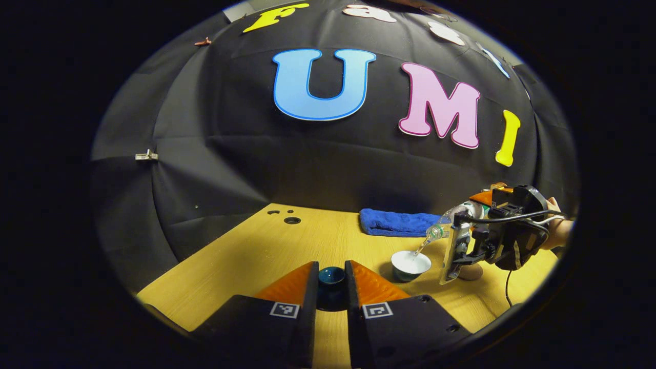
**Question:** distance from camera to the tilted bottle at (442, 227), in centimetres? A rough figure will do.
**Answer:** Roughly 22 cm

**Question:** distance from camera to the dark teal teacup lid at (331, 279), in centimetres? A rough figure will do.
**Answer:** Roughly 11 cm

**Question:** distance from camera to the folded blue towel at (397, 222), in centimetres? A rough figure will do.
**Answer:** Roughly 52 cm

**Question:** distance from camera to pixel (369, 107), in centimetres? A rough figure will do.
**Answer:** Roughly 44 cm

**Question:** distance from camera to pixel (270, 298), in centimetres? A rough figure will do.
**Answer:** Roughly 7 cm

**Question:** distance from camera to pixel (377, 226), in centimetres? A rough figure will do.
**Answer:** Roughly 48 cm

